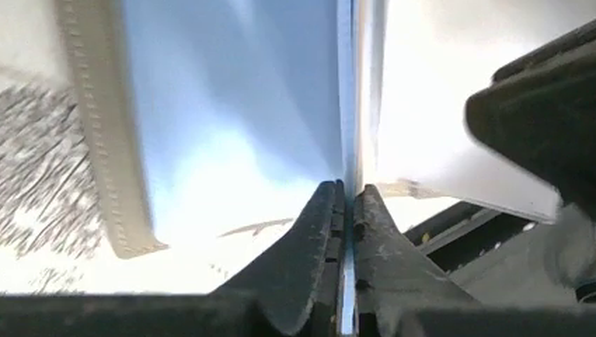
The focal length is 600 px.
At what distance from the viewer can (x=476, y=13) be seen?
183mm

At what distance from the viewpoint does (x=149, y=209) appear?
19.2 centimetres

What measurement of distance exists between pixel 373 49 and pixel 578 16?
7.4cm

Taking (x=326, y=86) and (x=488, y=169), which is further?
(x=488, y=169)

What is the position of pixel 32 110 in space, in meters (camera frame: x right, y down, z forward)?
(-0.069, -0.016, 0.165)

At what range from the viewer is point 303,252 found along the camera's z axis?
3.88 inches

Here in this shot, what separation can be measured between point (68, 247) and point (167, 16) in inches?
3.11

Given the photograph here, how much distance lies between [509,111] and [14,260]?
0.148 m

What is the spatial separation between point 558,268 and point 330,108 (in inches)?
6.14

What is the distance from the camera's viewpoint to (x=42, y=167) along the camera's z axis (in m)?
0.175

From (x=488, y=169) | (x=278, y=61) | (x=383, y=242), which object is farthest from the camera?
(x=488, y=169)

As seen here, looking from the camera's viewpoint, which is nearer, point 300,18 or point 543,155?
point 543,155

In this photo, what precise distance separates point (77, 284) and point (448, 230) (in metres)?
0.136

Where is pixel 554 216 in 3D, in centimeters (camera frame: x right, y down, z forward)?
(11.2, 2.1, 25.5)

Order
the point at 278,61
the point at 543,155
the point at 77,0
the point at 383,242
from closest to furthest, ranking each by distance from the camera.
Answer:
the point at 383,242
the point at 543,155
the point at 77,0
the point at 278,61

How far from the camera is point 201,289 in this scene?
0.710 ft

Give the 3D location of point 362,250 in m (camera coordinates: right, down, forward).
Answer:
(0.011, 0.013, 0.098)

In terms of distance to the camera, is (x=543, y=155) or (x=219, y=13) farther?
(x=219, y=13)

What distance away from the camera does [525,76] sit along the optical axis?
124 mm

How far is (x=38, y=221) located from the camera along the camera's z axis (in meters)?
0.184

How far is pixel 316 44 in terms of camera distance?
0.574 ft

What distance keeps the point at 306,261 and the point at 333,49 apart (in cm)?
9.7

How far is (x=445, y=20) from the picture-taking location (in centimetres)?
18.2
